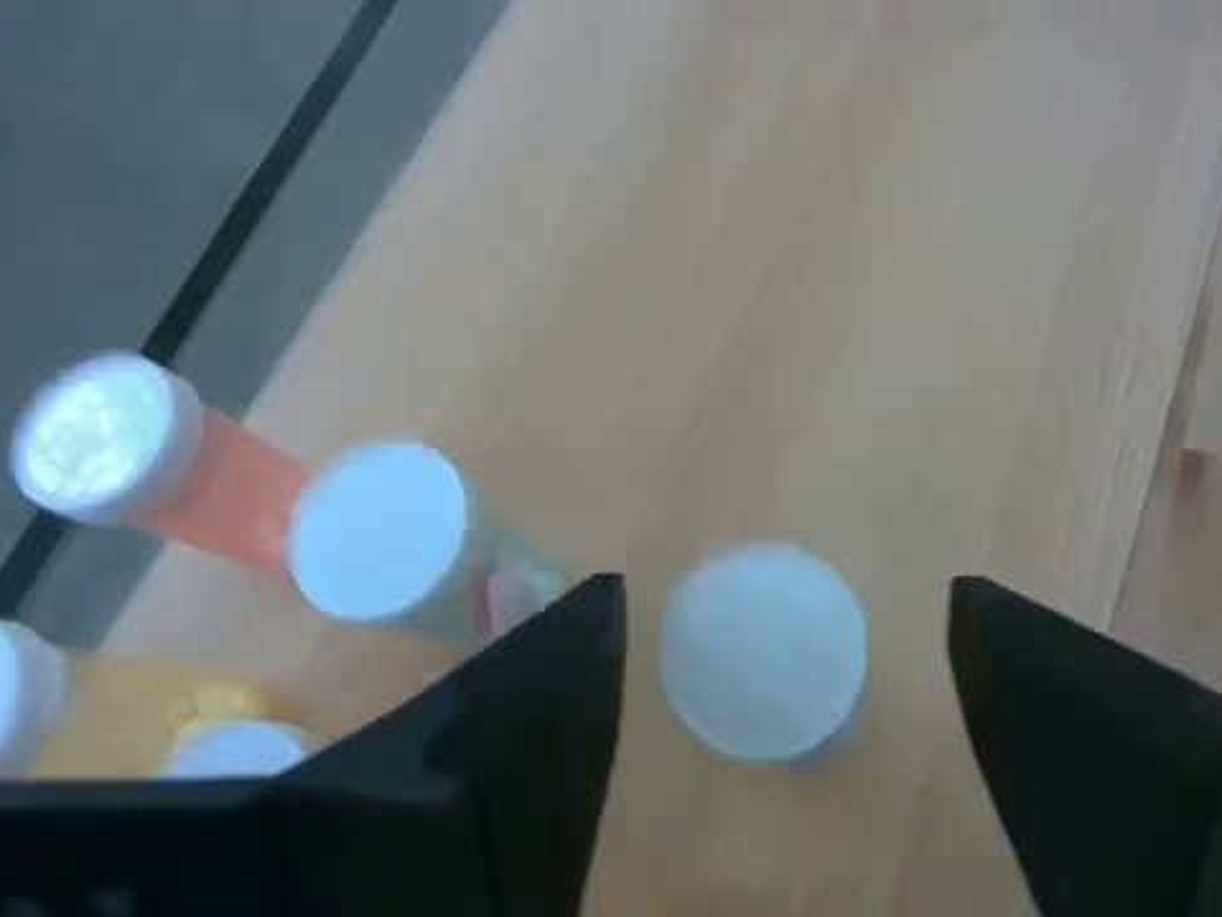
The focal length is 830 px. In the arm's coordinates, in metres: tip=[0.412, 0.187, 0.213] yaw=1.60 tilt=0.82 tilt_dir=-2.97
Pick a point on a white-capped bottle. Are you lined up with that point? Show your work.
White-capped bottle: at (762, 648)
Going straight down, the gripper lands at: (791, 610)
Error right in the picture ≈ -0.003 m
Error up in the picture ≈ -0.007 m
Picture right, in the arm's axes = (cos(yaw), sin(yaw)) = (cos(1.60), sin(1.60)) = (-0.029, 1.000)
Picture up, in the arm's axes = (-sin(yaw), cos(yaw)) = (-1.000, -0.029)
Move = error right × picture right + error up × picture up = -0.003 × (-0.029, 1.000) + (-0.007) × (-1.000, -0.029) = (0.007, -0.003) m
Goal = tip + move = (0.412, 0.187) + (0.007, -0.003) = (0.419, 0.184) m
Length of the move = √(0.007² + (-0.003)²) = 0.008 m
Lined up (within 0.02 m)? 0.008 < 0.02, so yes
